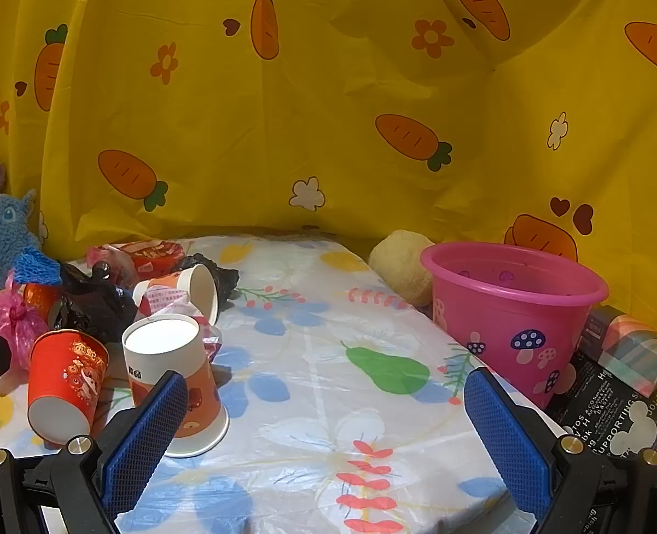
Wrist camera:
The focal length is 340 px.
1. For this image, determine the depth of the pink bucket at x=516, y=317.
284 millimetres
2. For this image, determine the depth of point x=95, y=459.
58 millimetres
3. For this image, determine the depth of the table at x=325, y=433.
222 millimetres
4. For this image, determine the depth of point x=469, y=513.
154 millimetres
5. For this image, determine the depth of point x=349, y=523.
149 millimetres
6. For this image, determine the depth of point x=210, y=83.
476 millimetres
